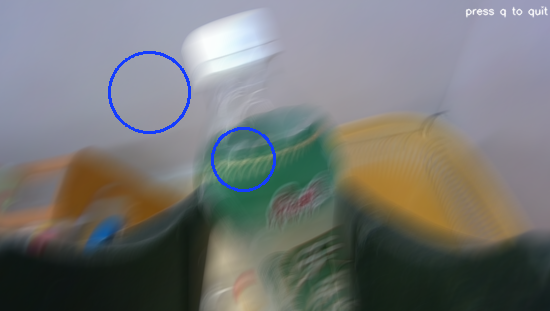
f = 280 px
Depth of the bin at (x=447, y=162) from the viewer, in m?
0.302 m
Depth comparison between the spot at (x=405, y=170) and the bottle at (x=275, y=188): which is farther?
the spot at (x=405, y=170)
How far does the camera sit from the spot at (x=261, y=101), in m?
0.100 m
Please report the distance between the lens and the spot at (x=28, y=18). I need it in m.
0.341 m
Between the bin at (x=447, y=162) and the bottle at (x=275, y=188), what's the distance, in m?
0.276 m
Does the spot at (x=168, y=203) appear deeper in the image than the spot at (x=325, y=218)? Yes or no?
yes
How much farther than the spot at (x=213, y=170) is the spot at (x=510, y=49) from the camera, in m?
0.248 m
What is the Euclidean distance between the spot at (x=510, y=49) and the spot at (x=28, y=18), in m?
0.603 m
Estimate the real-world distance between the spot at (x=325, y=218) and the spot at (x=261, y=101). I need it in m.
0.051 m
